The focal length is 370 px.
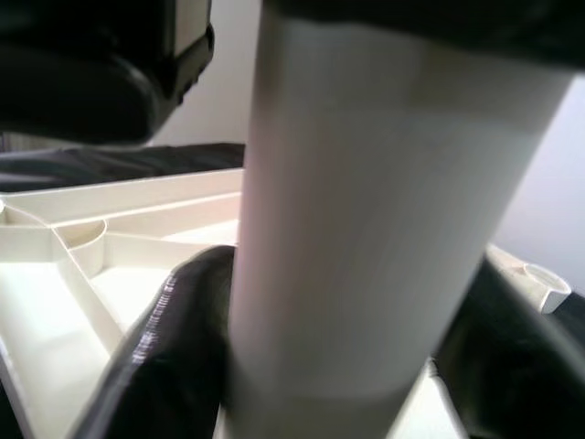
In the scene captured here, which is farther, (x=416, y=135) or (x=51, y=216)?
(x=51, y=216)

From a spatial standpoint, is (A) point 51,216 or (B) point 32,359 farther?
(A) point 51,216

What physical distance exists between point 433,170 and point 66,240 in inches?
10.45

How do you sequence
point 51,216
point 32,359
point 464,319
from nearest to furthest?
point 464,319, point 32,359, point 51,216

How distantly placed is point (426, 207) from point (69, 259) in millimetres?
237

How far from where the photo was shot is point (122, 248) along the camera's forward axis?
10.45 inches

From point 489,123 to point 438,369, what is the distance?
0.146 feet

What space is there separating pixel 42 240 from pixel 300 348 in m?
0.25

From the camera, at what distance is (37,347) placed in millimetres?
179

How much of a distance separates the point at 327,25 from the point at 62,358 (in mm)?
202

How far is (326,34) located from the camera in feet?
0.14

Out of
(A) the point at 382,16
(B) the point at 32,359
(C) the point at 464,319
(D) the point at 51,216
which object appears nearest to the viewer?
(A) the point at 382,16

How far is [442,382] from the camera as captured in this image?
0.07 metres

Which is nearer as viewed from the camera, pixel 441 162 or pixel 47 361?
pixel 441 162

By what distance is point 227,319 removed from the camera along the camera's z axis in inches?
2.52

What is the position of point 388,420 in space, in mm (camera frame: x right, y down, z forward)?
(17, 37, 66)

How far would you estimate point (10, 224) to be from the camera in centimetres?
24.0

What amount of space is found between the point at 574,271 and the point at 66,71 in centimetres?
53.7

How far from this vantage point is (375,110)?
0.05 m

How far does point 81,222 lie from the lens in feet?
0.87

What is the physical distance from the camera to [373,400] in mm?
60

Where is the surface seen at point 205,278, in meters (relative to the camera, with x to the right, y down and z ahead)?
(-0.016, 0.011, 0.066)

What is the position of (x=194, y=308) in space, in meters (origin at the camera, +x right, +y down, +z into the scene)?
(-0.016, 0.015, 0.060)
